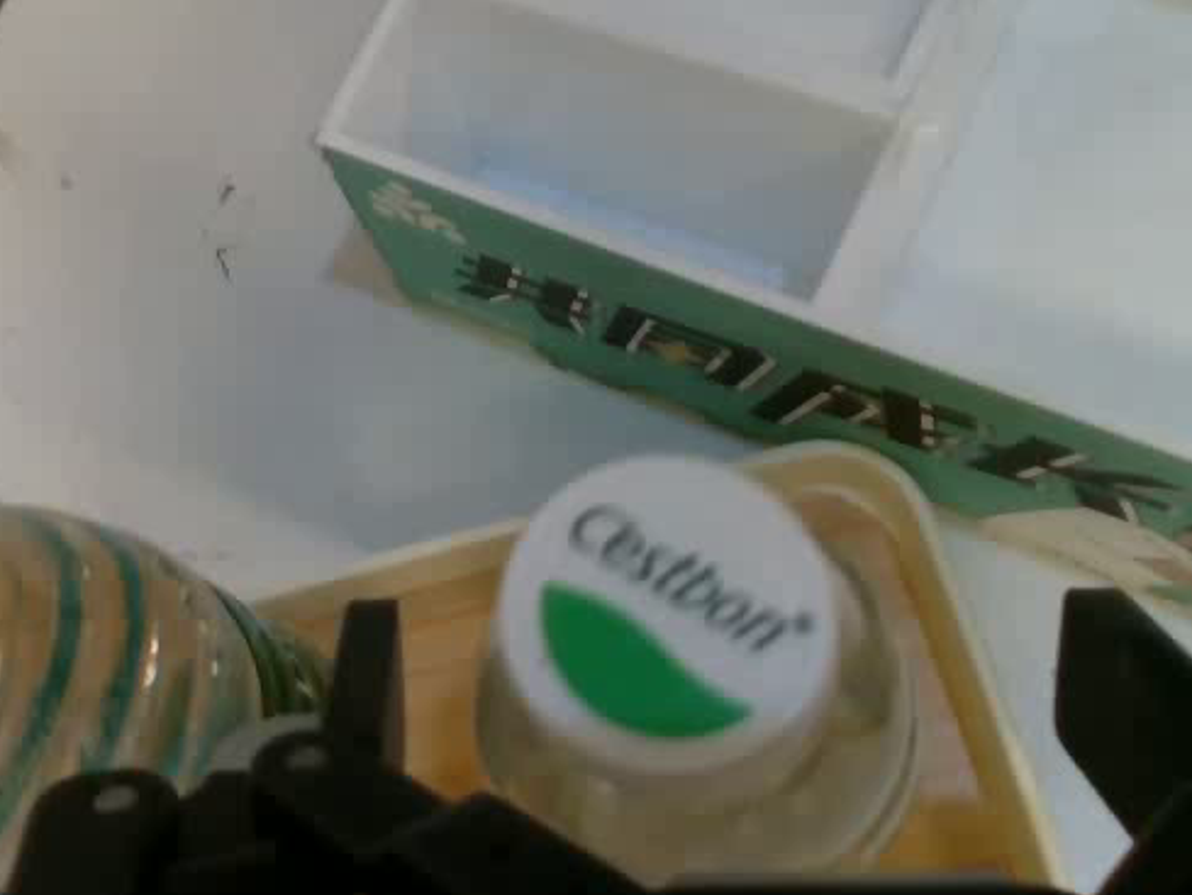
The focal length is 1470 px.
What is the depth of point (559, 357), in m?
0.351
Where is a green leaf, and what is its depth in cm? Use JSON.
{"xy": [615, 666], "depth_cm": 13.8}
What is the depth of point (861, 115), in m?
0.273
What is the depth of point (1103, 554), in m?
0.302
